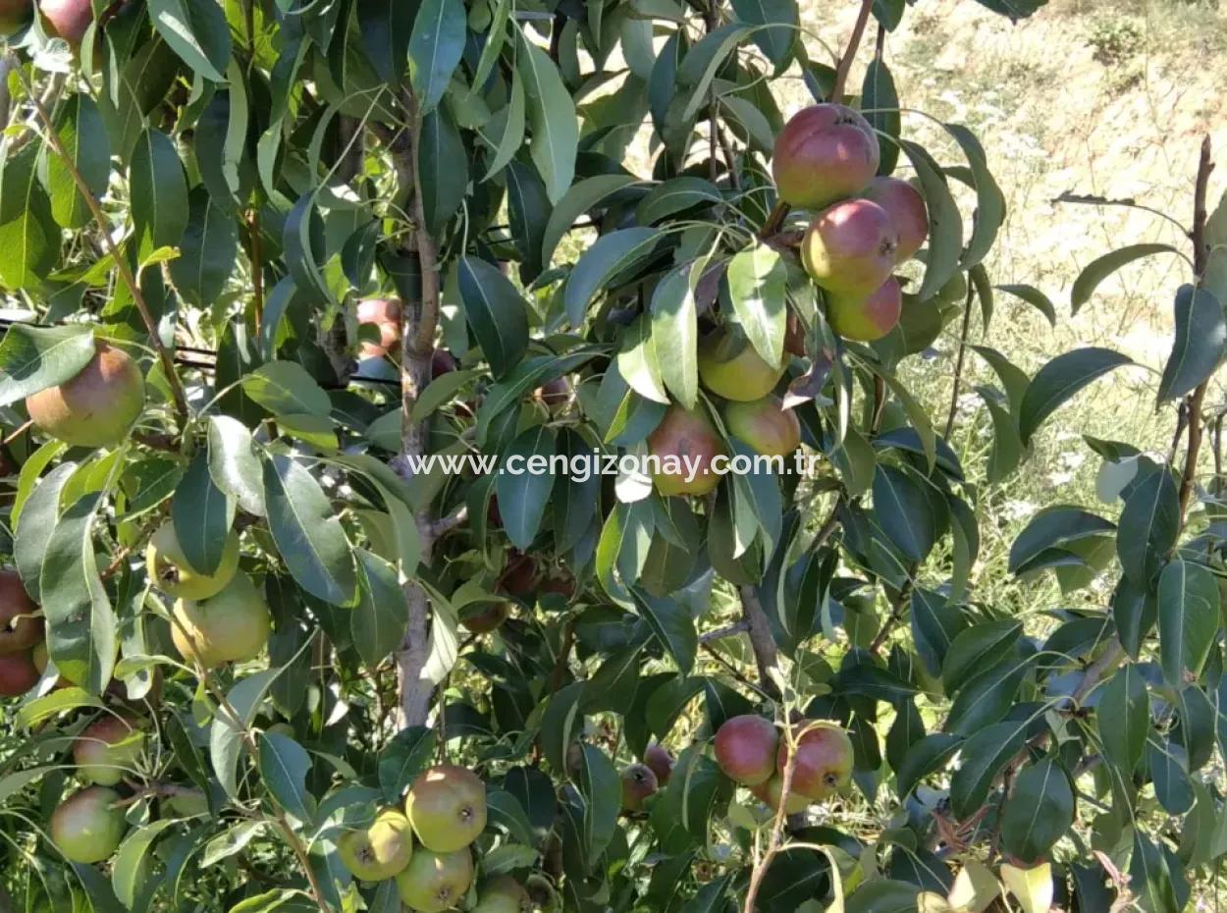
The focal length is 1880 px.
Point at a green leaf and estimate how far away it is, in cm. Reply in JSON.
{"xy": [78, 600], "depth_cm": 110.8}
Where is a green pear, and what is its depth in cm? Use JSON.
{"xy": [378, 847], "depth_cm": 123.6}
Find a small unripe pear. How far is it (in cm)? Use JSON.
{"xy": [447, 808], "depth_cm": 124.6}
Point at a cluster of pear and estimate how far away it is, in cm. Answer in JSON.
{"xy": [848, 217], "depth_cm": 106.3}
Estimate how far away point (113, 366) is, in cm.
108.6
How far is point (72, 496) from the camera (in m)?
1.122
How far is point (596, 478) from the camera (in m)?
1.233
